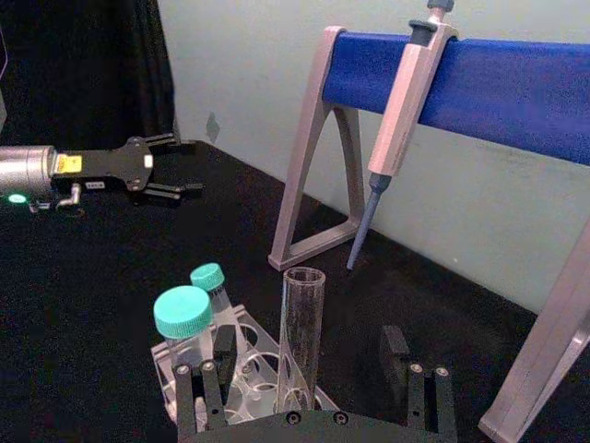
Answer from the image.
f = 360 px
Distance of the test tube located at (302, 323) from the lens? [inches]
I'd estimate 6.0 in.
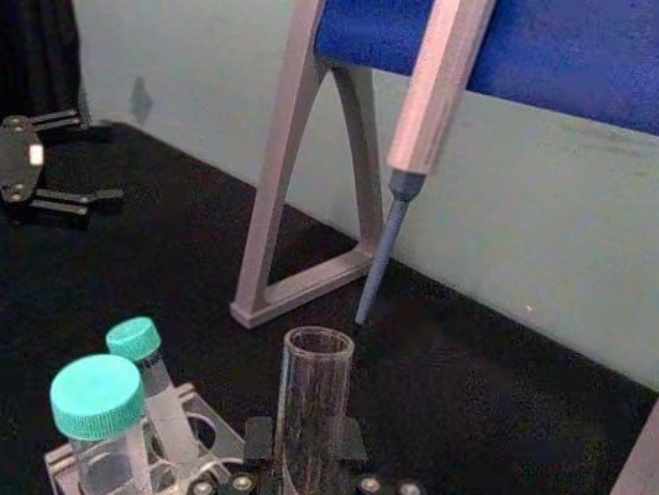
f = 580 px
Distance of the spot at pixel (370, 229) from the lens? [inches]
I'd estimate 21.0 in.
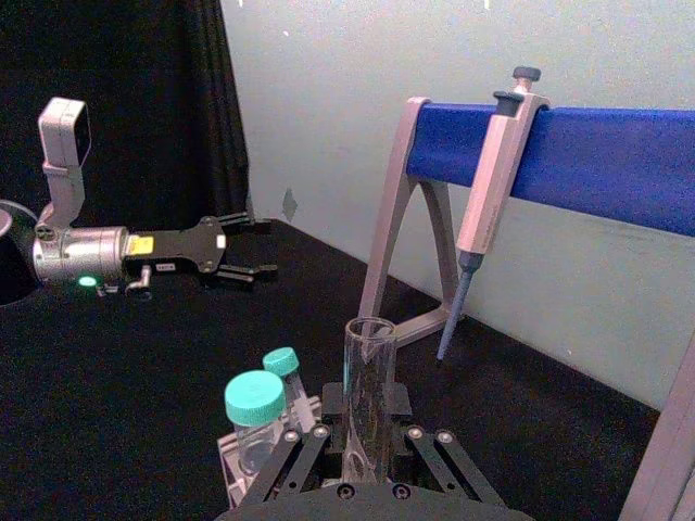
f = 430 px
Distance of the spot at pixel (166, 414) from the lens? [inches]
I'd estimate 16.2 in.
